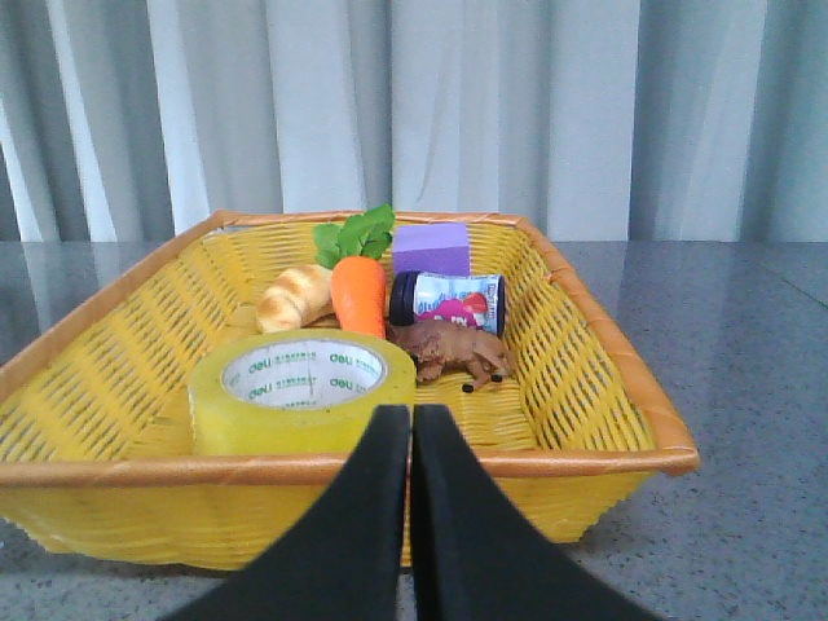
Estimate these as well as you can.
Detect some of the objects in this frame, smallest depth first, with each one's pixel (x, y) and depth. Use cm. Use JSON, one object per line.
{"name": "yellow tray", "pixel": [591, 485], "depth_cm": 23.7}
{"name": "yellow tape roll", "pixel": [307, 390], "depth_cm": 35.7}
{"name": "brown toy animal", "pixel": [435, 346], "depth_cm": 39.5}
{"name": "toy bread", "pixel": [299, 296], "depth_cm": 46.6}
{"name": "purple block", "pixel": [443, 249], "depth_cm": 47.9}
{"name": "orange toy carrot", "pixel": [353, 250], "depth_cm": 49.3}
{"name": "white curtain", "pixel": [120, 119], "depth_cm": 73.6}

